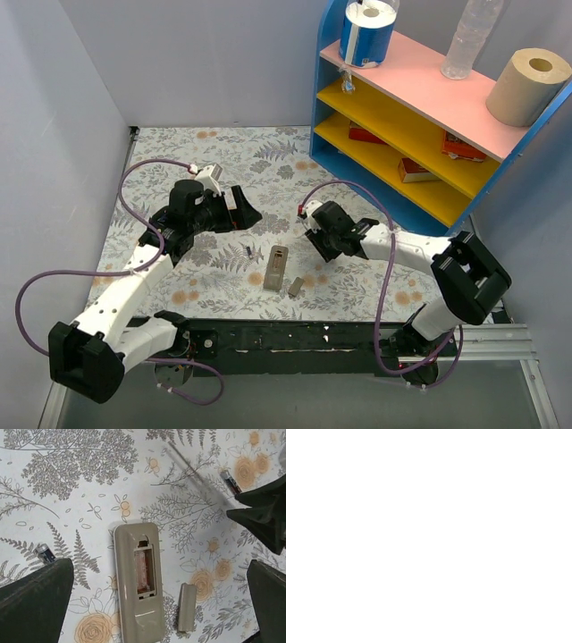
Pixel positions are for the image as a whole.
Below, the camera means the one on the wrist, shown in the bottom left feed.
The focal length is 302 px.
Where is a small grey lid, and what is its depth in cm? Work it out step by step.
Pixel: (186, 607)
Edge pixels: (184, 632), (189, 584)
Span in pixels = sqrt((189 - 184)^2 + (632 - 584)^2) = 48 px
Actual span ≈ 5.7 cm
Depth = focal length * actual span / span in pixels = 302 * 5.7 / 48 = 35.9 cm
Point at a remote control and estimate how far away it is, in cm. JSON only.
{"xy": [137, 584], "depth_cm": 30.8}
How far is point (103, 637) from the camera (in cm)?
31.0
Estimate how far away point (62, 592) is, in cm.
13.5
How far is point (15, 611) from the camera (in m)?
0.093
